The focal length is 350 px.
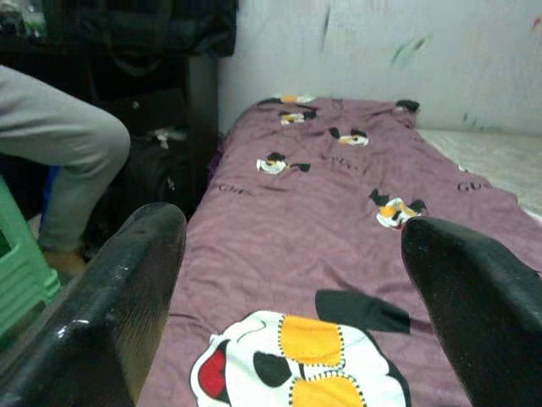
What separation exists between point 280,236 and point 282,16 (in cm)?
98.0

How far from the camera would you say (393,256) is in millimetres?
499

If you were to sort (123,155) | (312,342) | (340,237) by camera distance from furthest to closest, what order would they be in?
1. (123,155)
2. (340,237)
3. (312,342)

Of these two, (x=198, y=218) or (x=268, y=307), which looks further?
(x=198, y=218)

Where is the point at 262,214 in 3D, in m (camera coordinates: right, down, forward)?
(-0.017, 0.023, 0.616)

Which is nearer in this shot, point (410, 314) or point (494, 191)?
point (410, 314)

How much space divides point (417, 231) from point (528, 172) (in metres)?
1.065

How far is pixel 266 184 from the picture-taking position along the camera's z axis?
0.735m

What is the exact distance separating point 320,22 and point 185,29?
0.550m

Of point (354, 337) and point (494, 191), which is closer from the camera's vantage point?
point (354, 337)

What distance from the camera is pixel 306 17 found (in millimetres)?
1224

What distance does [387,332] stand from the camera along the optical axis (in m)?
0.367

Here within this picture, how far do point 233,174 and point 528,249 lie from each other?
555mm

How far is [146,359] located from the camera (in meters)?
0.074

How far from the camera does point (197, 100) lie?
107.1 cm

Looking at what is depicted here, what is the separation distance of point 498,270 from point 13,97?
0.868 meters

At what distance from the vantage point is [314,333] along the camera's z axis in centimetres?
36.2

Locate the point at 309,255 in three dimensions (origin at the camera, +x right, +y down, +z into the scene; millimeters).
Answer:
(54, 79, 501)

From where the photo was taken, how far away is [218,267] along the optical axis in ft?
1.536

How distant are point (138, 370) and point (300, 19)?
1.344 metres

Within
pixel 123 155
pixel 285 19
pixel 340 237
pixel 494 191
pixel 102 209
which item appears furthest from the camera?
pixel 285 19

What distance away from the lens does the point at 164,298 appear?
8.5 centimetres

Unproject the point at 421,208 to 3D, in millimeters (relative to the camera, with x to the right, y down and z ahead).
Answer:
(282, 14, 654)
